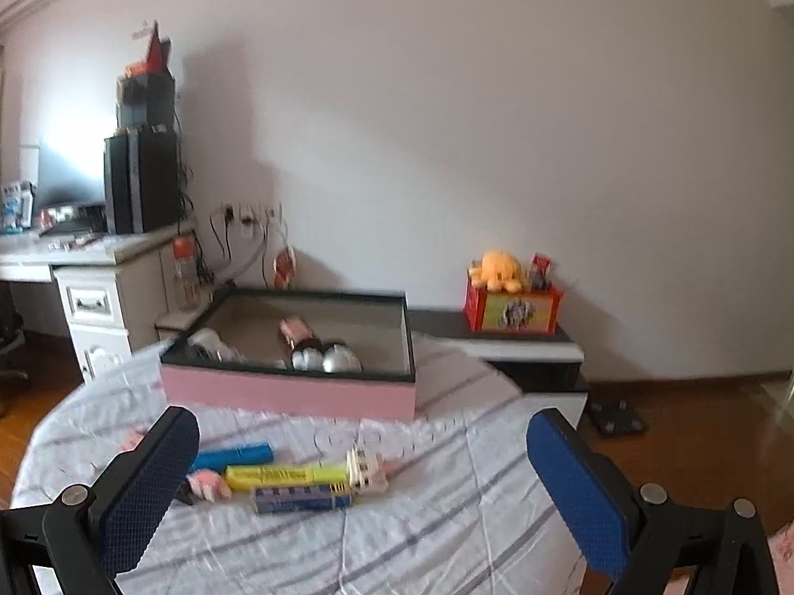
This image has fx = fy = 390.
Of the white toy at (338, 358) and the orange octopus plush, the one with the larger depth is the orange octopus plush.
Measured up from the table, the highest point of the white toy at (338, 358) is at 6 centimeters.
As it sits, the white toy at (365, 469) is 2 centimeters tall.
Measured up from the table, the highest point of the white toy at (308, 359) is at 5 centimeters.
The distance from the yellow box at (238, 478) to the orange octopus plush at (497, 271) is 115 centimeters.
